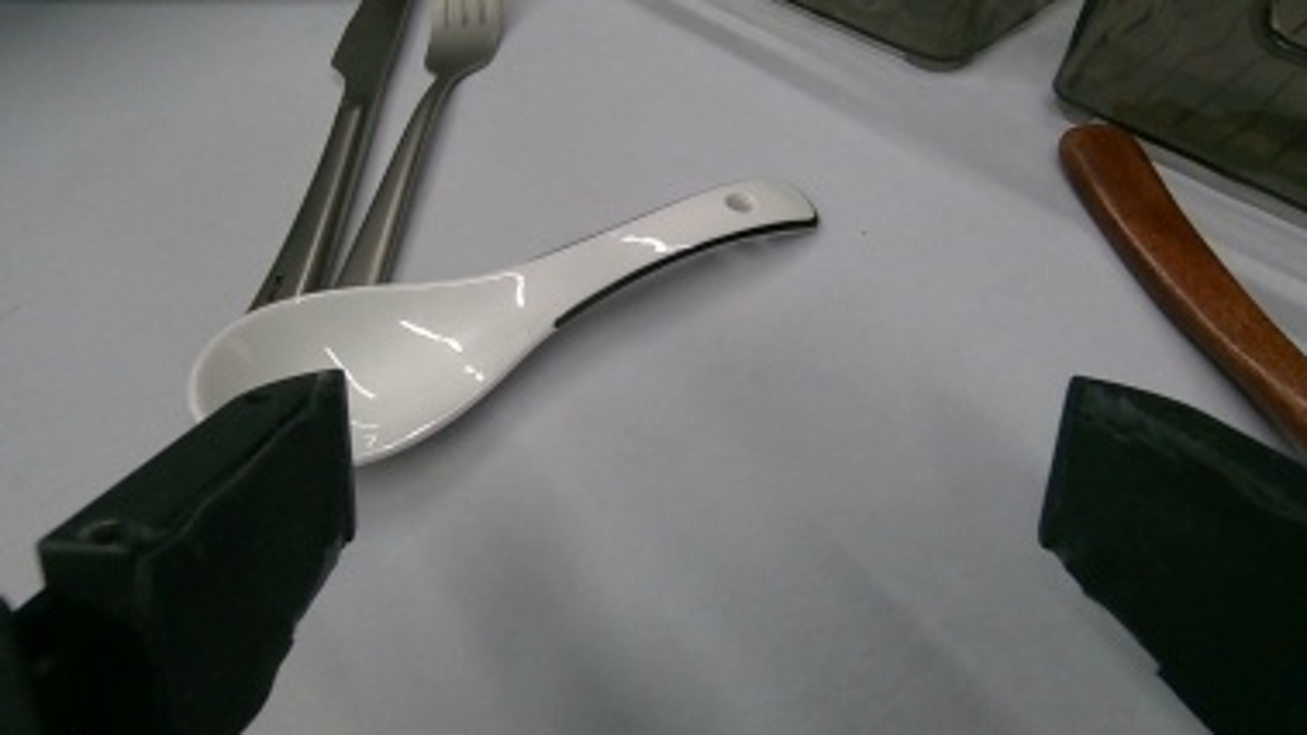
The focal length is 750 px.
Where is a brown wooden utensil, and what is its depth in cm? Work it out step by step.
Pixel: (1201, 298)
Opposite edges: (1182, 330), (1238, 284)
Size in pixels = √((1238 − 1182)² + (330 − 284)²) = 72 px
Real size ≈ 1.4 cm
Depth = focal length × real size ÷ size in pixels = 750 × 1.4 ÷ 72 = 14.6 cm
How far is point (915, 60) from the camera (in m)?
0.208
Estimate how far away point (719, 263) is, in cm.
17.0
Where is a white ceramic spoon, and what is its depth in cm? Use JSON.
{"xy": [460, 319], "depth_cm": 15.2}
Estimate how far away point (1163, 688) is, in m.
0.108
